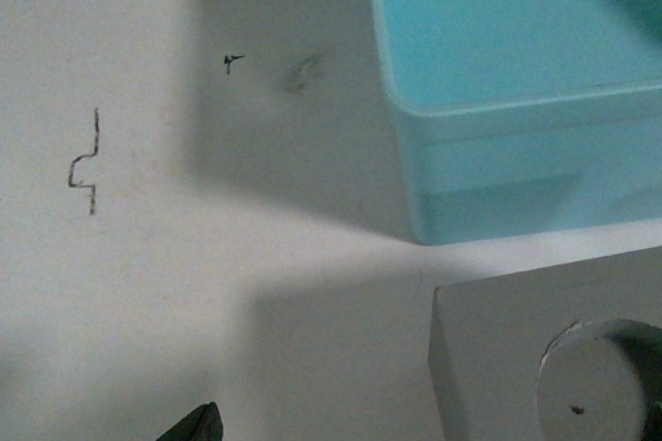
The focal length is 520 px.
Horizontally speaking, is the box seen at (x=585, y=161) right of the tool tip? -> Yes.
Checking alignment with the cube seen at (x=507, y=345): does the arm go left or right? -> Right.
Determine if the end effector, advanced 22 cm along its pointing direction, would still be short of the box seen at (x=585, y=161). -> No.
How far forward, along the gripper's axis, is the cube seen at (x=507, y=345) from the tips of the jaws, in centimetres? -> 4.1 cm.
